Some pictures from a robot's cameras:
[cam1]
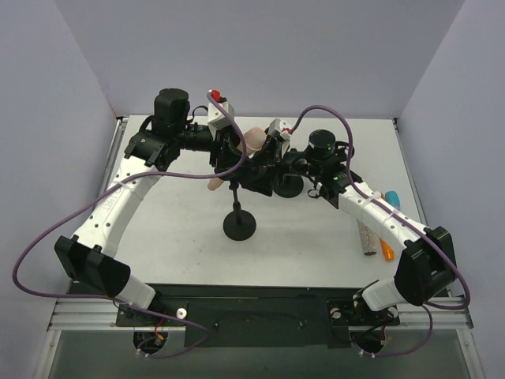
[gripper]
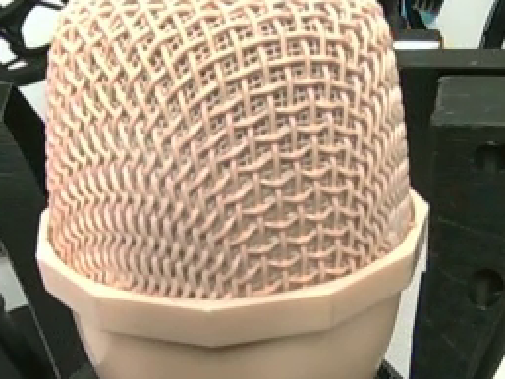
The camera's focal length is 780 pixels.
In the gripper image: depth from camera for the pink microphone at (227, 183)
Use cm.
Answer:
8.2 cm
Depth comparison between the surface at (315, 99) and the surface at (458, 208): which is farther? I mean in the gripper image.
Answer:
the surface at (458, 208)
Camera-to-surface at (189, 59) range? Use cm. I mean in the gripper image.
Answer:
8.0 cm
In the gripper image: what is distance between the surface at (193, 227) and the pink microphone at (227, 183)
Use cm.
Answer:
0.6 cm
